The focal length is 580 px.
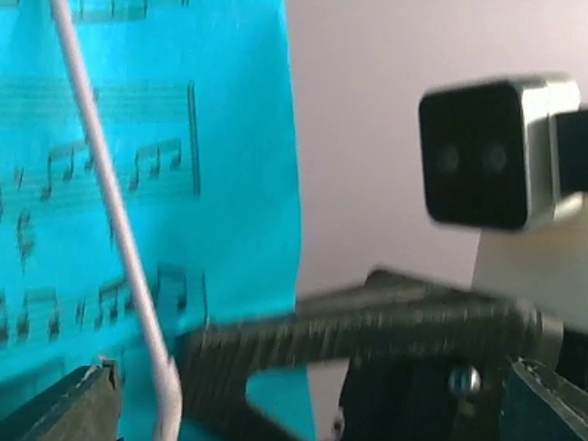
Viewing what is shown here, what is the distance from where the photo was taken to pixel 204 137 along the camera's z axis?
0.391 ft

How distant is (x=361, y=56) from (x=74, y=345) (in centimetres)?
40.2

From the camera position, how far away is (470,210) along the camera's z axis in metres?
0.162

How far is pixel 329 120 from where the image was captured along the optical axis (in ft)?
1.498

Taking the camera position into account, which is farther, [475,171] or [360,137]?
[360,137]

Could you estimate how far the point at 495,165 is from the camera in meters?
0.153

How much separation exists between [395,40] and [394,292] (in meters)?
0.366

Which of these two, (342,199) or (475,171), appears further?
(342,199)

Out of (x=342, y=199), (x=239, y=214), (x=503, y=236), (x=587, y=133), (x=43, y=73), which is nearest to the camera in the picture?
(x=43, y=73)

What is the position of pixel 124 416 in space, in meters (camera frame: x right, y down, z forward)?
(-0.032, 0.037, 0.113)

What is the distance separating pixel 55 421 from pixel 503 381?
95 mm

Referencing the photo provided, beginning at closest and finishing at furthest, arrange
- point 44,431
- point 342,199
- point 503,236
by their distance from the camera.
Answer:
point 44,431 → point 503,236 → point 342,199

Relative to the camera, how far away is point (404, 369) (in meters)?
0.143

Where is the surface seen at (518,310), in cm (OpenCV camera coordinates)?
(5.1, 2.0, 13.1)

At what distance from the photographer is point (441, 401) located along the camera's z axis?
0.432 feet

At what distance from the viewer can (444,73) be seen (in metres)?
0.473

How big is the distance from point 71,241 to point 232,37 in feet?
0.174

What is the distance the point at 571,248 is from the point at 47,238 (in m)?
0.130

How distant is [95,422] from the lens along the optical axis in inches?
3.42

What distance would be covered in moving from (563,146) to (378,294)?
0.201 ft

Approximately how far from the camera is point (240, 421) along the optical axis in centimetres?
12.0

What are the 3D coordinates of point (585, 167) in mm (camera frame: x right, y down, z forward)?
(74, -14, 145)

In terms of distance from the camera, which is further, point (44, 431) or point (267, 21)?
point (267, 21)
